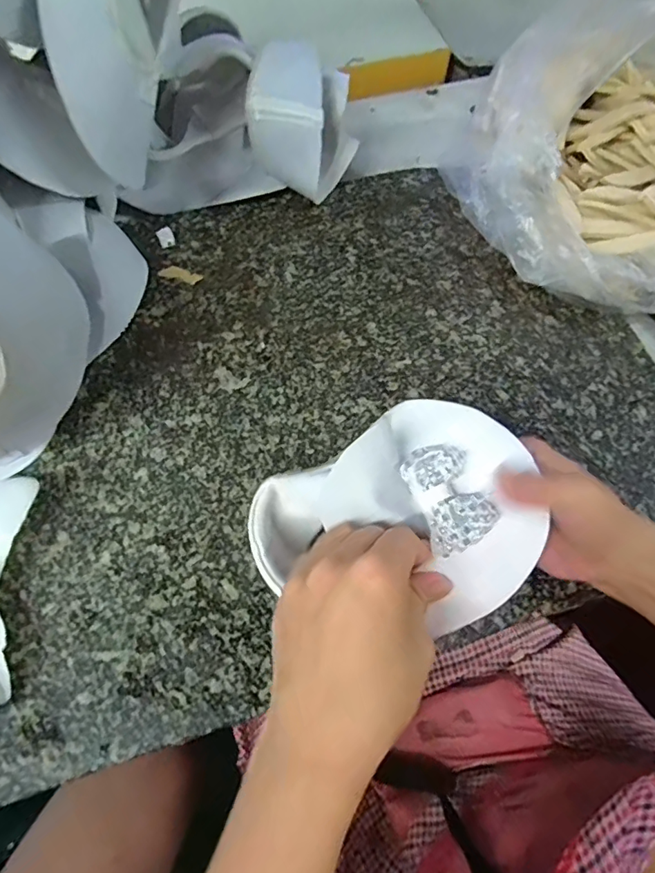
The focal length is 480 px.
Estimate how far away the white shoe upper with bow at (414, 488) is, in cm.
25.6
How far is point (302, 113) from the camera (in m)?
0.352
